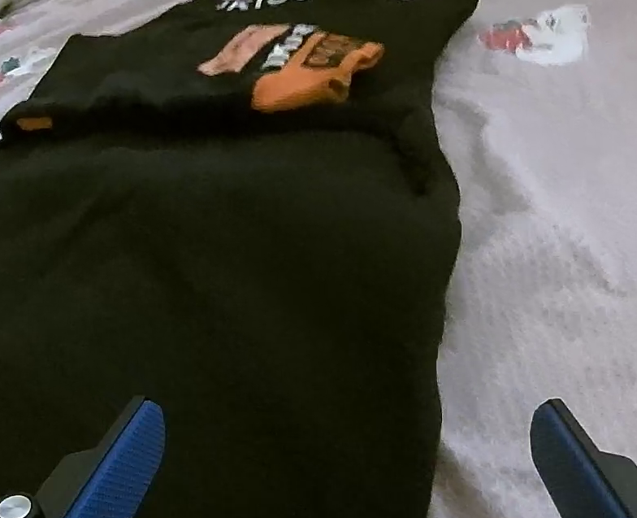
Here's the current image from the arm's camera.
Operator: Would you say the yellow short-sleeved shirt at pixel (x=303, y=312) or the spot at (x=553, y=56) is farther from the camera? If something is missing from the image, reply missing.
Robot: missing
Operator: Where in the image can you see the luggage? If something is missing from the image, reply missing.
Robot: missing
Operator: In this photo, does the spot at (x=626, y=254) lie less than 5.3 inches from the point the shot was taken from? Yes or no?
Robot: no
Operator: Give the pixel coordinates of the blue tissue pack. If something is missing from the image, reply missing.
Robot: missing
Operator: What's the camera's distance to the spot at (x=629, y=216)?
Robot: approximately 7.4 inches
